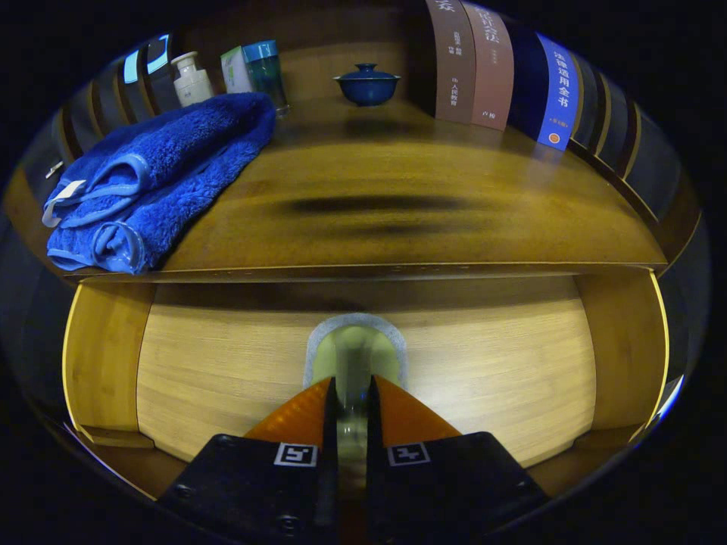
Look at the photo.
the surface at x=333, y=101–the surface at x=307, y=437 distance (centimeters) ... 34.6
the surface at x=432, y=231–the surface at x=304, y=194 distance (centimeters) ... 6.4
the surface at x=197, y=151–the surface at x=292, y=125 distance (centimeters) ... 11.8
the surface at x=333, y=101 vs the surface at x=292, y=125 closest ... surface at x=292, y=125
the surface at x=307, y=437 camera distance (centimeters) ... 6.8
